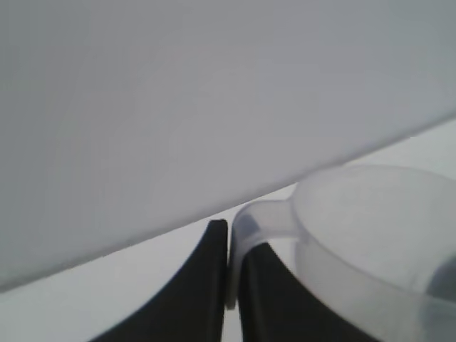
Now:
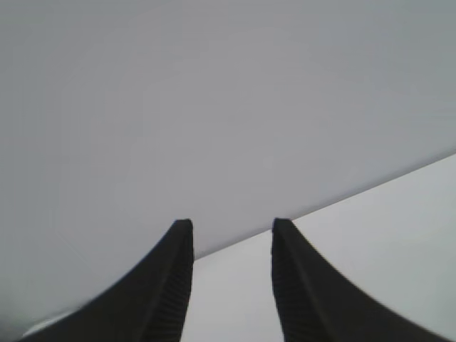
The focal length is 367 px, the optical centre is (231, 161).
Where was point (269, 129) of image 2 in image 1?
[69, 112]
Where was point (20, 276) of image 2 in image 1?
out of view
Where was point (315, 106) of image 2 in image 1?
[142, 91]
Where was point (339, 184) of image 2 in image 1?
[173, 203]
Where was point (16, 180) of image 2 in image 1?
out of view
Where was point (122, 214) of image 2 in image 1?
out of view
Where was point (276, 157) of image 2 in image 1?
[82, 157]
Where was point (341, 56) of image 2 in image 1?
[180, 26]
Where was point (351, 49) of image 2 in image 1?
[194, 19]
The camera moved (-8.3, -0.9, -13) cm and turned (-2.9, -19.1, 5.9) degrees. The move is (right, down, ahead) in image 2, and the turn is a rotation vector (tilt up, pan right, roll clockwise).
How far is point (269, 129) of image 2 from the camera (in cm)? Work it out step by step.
Same point in image 1: (69, 112)
Lens distortion: small
Without the rotation = (69, 112) rotated by (2.9, 19.1, -5.9) degrees = (195, 107)
Parallax in x = 195 − 269 = -74 px
Pixels from centre = 195 − 231 = -36 px
Depth = (focal length × move right − pixels from centre × move ahead) / parallax = (367 × (-8.3) − (-36) × (-13)) / (-74) = (-3046.1 − 468) / (-74) = -3514.1 / (-74) = 47.5 cm
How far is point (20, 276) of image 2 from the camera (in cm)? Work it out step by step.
Same point in image 1: out of view, so can't triangulate
Estimated depth ≈ 51.4 cm
